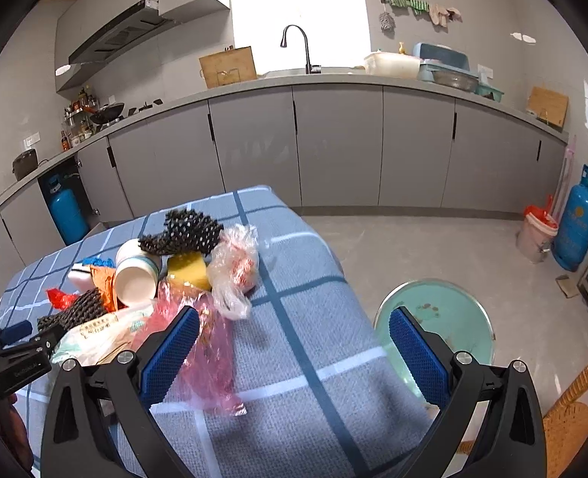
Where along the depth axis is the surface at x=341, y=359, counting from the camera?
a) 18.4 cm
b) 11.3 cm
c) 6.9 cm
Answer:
a
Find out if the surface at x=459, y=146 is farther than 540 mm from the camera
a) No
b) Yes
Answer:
b
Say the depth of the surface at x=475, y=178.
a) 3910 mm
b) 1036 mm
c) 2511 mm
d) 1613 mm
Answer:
b
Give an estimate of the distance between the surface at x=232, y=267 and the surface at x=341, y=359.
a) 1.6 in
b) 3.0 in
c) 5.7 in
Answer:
c
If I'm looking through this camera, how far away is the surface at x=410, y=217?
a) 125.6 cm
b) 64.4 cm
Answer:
a
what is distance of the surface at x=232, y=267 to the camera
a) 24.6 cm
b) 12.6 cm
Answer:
a
